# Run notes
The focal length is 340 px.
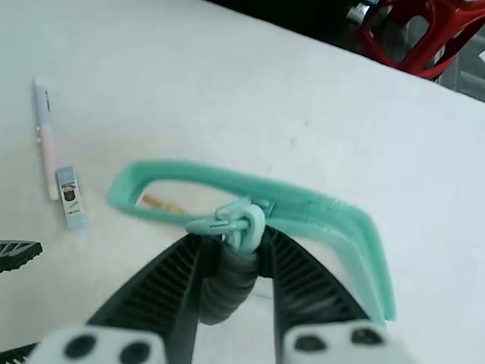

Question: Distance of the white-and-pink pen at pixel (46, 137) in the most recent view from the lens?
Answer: 34.5 cm

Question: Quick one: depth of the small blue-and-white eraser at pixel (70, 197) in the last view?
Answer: 33.1 cm

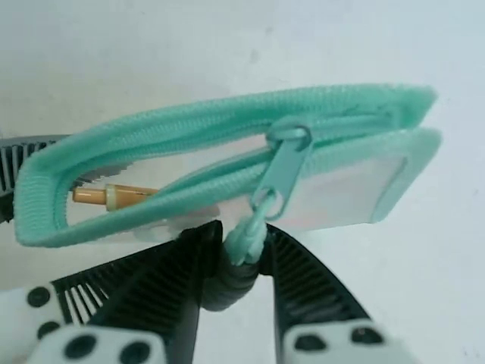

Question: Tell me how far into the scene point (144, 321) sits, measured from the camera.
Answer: 8.3 cm

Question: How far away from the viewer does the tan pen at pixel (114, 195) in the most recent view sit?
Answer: 13.5 cm

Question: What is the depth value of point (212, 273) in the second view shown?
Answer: 12.3 cm

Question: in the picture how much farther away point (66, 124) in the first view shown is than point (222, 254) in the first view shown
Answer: 23.1 cm

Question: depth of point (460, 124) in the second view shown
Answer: 34.3 cm

